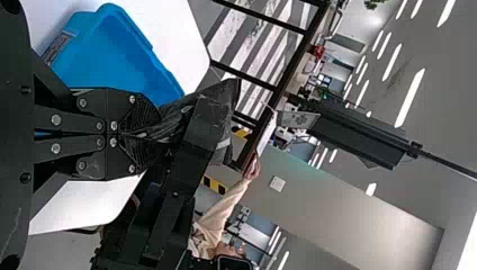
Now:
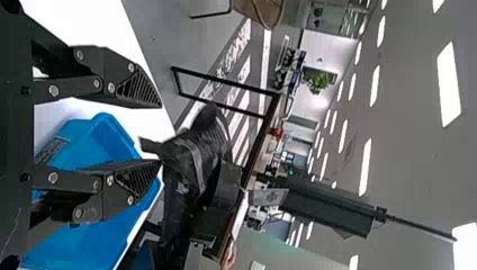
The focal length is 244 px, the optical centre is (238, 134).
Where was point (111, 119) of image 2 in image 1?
[122, 14]
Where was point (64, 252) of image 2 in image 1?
hidden
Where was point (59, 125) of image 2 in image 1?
[64, 18]
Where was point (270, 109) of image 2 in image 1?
[314, 22]
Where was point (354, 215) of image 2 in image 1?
[385, 147]
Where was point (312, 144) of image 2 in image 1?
[353, 69]
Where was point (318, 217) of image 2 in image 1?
[345, 145]
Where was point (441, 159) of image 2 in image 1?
out of view
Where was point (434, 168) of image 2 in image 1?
out of view
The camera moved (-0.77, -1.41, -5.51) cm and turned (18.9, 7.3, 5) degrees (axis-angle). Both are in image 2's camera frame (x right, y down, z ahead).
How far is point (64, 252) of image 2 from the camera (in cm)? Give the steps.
Match in image 1: hidden, so can't triangulate
Depth by eye ≈ 47.3 cm
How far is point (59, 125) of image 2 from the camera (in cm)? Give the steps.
Match in image 1: (64, 18)
Lens distortion: small
With the camera's turn undone = (64, 18) rotated by (-18.9, -7.3, -5) degrees = (25, 116)
Disparity in x = 25 − 59 = -34 px
Pixels from centre = 25 − 238 = -213 px
Depth = (focal length × move right − pixels from centre × move ahead) / disparity = (244 × (-0.77) − (-213) × (-5.51)) / (-34) = (-187.88 − 1173.63) / (-34) = -1361.51 / (-34) = 40.0 cm
